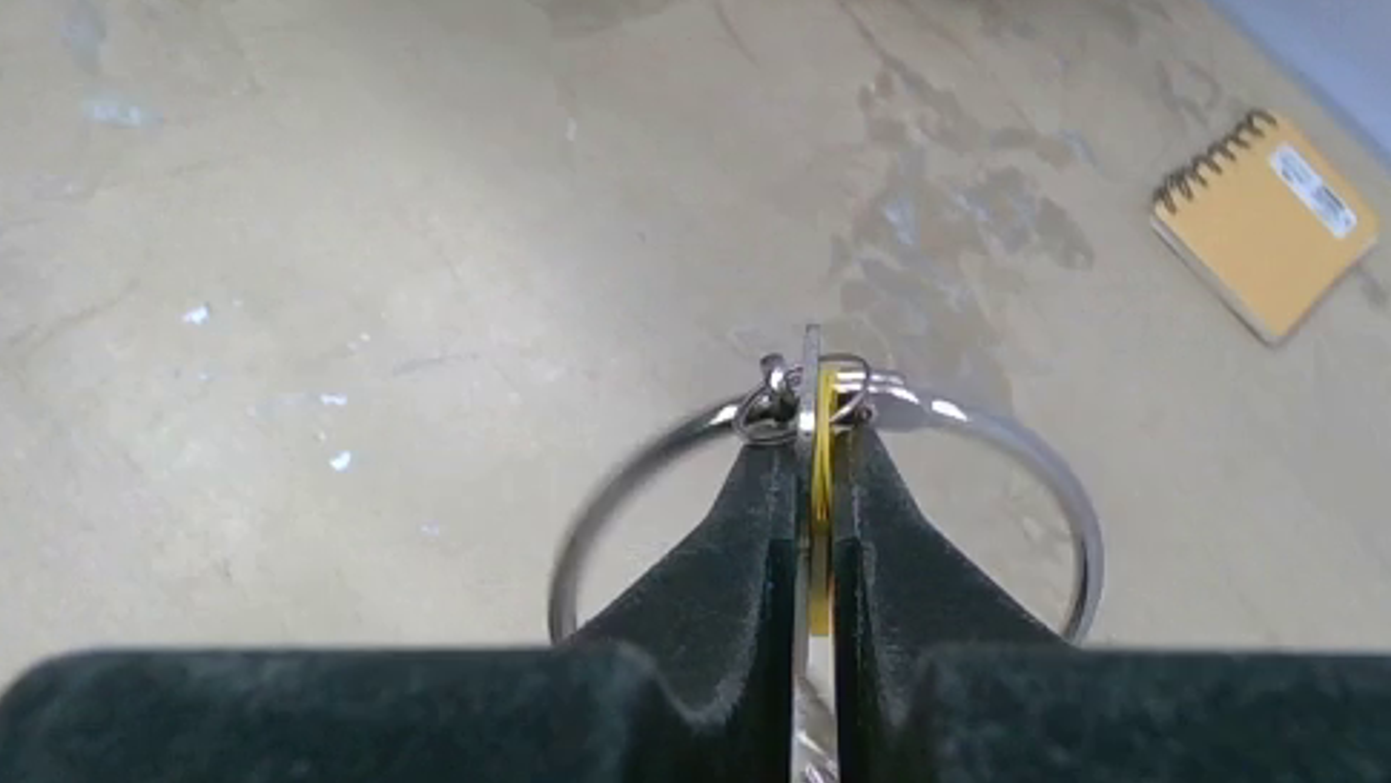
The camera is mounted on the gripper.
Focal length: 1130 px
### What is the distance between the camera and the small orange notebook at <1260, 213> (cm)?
The small orange notebook at <1260, 213> sits about 52 centimetres away.

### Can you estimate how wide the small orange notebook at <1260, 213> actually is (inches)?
Probably around 3 inches.

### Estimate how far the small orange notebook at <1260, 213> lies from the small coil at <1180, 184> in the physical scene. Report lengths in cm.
Around 4 centimetres.

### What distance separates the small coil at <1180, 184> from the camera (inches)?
That's 20 inches.

